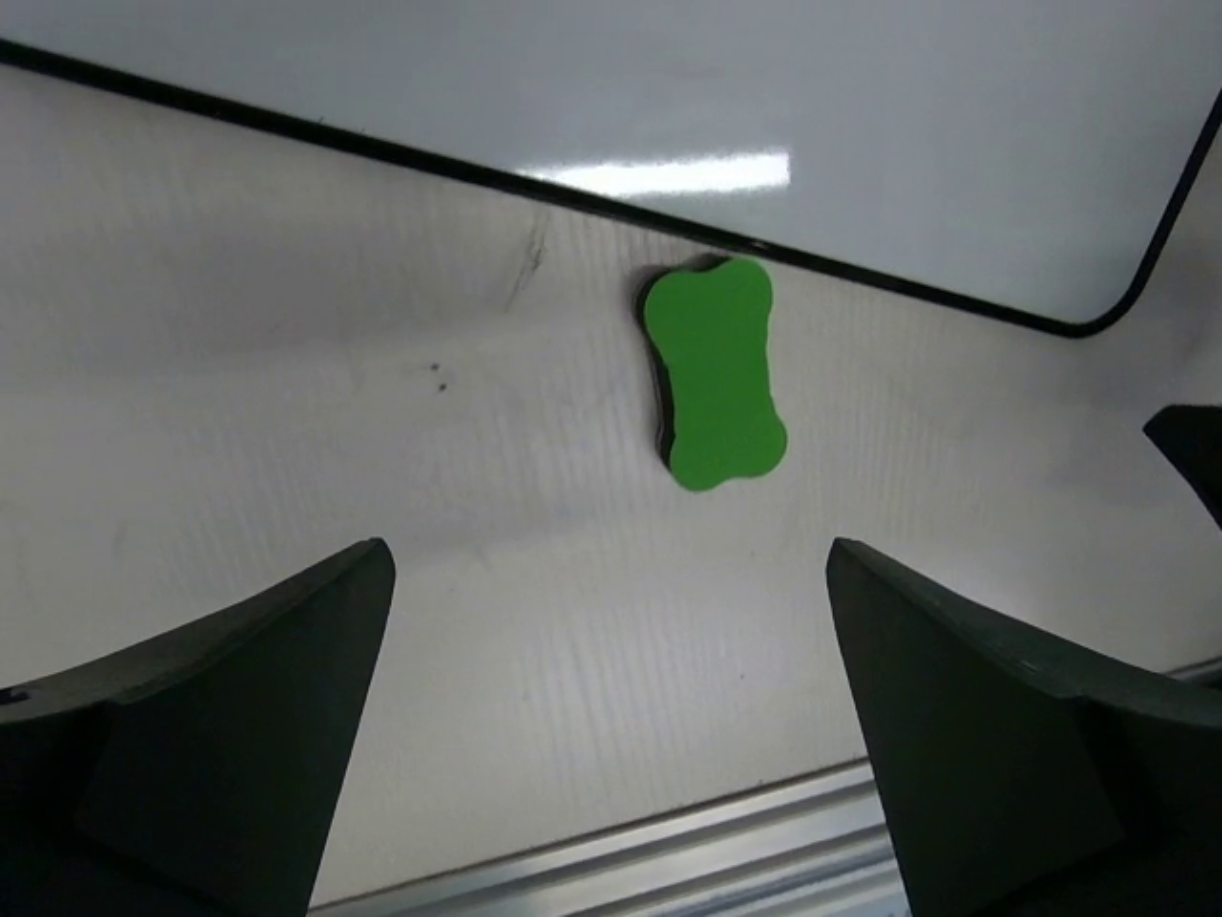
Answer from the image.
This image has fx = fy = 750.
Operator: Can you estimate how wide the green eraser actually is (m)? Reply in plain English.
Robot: The physical width of the green eraser comes out to 0.036 meters.
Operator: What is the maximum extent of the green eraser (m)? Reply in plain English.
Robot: The maximum extent of the green eraser is roughly 0.070 meters.
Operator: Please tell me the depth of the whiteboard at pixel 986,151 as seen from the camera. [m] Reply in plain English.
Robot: The camera sees the whiteboard at pixel 986,151 at a depth of 0.246 meters.
